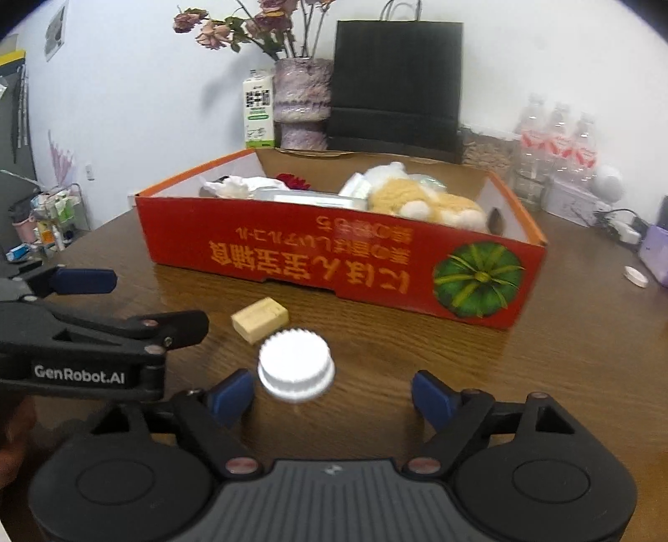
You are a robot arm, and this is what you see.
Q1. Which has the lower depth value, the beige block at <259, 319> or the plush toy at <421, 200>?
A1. The beige block is the nearer one.

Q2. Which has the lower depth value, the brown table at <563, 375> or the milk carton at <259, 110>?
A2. The brown table is the nearer one.

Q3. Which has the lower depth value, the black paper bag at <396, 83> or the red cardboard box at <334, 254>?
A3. The red cardboard box is the nearer one.

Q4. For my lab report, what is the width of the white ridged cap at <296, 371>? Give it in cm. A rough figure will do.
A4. 4 cm wide.

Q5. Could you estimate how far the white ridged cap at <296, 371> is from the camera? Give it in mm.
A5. It's about 153 mm away.

